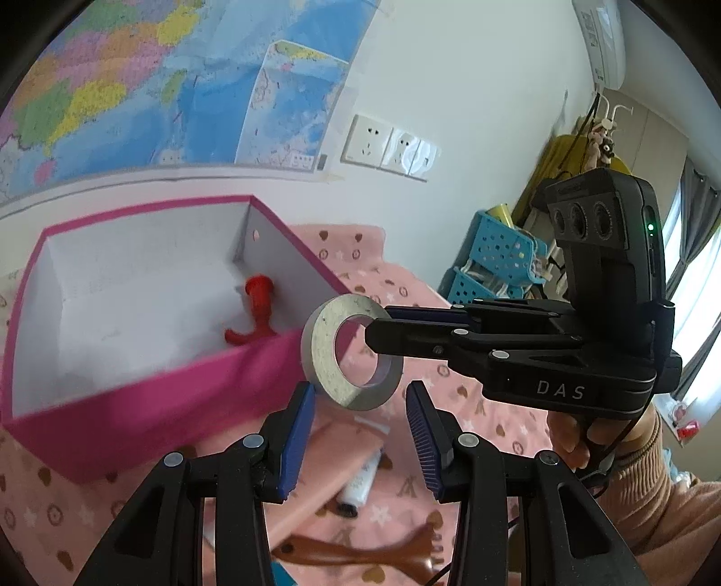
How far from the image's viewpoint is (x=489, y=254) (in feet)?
2.679

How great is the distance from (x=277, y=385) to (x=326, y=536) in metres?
0.130

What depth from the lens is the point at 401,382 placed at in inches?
12.64

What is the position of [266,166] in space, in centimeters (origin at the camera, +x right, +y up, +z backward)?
(-13.4, 21.3, -33.5)

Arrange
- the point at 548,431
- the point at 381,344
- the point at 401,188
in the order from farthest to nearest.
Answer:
1. the point at 401,188
2. the point at 548,431
3. the point at 381,344

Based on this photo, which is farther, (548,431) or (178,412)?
(548,431)

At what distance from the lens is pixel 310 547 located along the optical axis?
0.144 m

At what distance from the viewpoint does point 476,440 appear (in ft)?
0.247

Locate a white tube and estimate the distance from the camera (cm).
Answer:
[361, 487], 18.9 cm

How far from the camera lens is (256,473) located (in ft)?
0.219

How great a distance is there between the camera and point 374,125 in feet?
1.259

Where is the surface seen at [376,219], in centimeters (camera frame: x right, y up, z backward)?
(3.0, 20.2, -54.9)

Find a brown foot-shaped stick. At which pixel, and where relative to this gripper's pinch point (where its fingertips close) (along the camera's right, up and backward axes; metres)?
(361,555), offset (0.000, -0.145, -0.022)

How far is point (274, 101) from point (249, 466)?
0.392m

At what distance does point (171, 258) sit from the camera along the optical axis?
0.969ft

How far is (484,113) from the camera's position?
0.505 meters

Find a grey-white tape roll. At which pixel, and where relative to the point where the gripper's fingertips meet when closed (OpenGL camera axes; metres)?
(322,352), offset (-0.018, 0.018, 0.000)

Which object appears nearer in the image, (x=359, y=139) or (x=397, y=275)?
(x=359, y=139)

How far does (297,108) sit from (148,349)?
35.4 centimetres

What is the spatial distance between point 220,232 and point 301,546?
1.186ft

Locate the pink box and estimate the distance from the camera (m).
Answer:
[135,406], 0.113 m
